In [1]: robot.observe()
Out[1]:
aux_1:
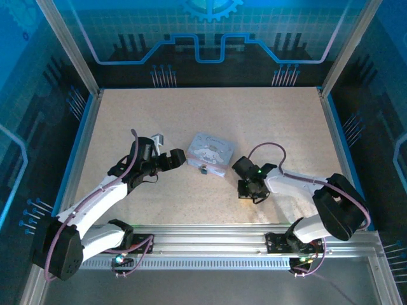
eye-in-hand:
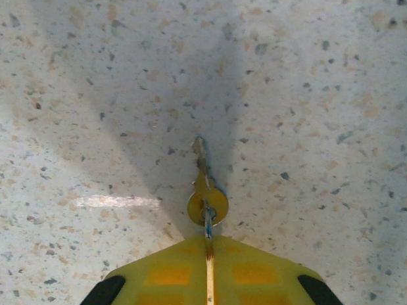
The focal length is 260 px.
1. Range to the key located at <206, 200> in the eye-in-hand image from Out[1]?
8.7 centimeters
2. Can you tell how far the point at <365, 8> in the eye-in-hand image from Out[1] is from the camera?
6.8 centimeters
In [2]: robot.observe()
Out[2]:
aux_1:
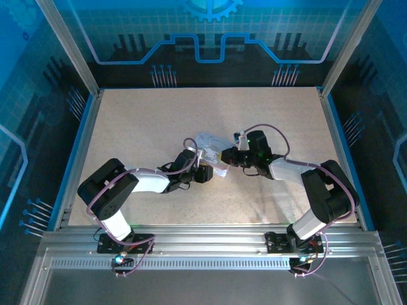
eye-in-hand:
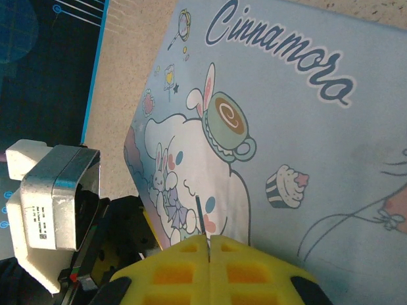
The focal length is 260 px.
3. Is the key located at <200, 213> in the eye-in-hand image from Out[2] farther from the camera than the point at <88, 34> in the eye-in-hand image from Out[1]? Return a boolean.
true
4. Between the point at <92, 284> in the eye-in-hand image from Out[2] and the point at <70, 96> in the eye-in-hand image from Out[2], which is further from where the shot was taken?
the point at <70, 96> in the eye-in-hand image from Out[2]
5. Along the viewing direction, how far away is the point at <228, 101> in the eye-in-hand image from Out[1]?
7.9 centimeters
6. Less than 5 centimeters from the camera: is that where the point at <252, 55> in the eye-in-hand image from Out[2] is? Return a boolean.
false
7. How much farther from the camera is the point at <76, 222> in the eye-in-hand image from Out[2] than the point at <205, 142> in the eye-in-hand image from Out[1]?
4.1 centimeters
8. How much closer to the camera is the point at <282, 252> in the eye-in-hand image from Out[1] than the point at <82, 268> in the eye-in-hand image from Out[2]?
4.4 centimeters
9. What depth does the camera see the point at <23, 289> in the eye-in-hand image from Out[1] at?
10.8 centimeters
